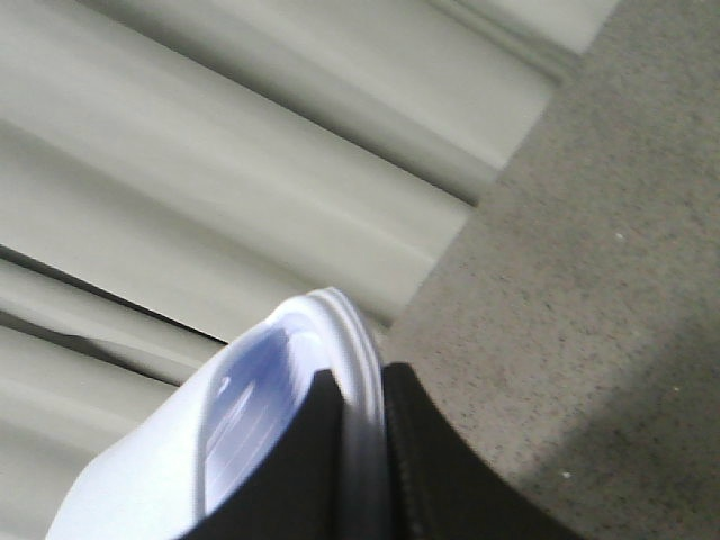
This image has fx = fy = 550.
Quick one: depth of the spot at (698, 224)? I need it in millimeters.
305 mm
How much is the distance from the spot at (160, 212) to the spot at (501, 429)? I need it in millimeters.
398 mm
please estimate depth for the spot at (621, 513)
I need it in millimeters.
266 mm
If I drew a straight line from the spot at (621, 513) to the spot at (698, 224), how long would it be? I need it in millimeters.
158 mm
